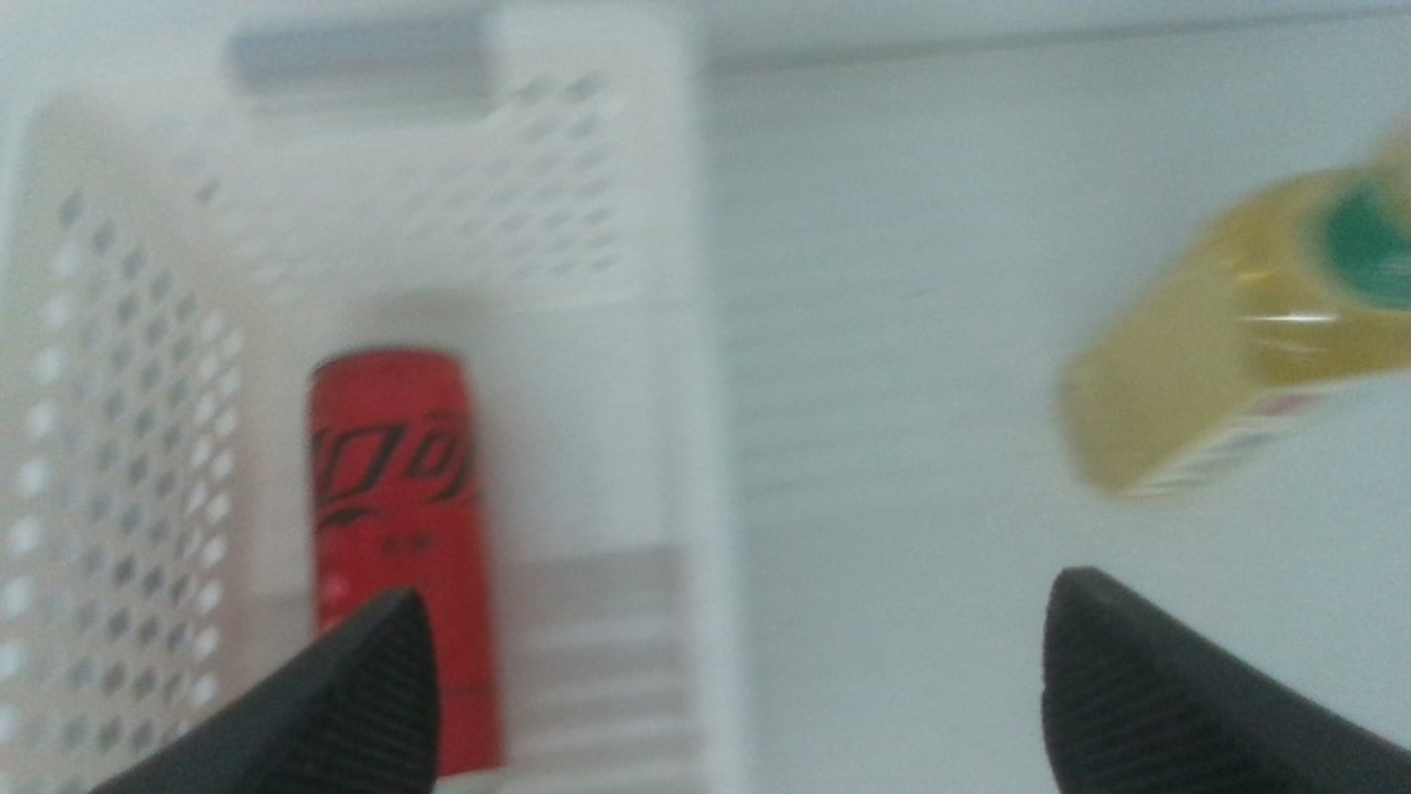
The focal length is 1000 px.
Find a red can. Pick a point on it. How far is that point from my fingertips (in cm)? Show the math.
Where the fingertips would meet: at (740, 656), depth ≈ 11.9 cm
Red can: at (400, 543), depth ≈ 30.3 cm
Ahead = object depth - fingertip depth = 30.3 - 11.9 = 18.4 cm
Right of the fingertips ≈ -9.7 cm
Down from the fingertips ≈ 1.4 cm
Straight-line distance = sqrt(ahead^2 + right^2 + down^2) = sqrt(18.4^2 + (-9.7)^2 + 1.4^2) = 20.8 cm
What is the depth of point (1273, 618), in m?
0.36
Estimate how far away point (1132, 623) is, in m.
0.10
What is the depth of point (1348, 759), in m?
0.08
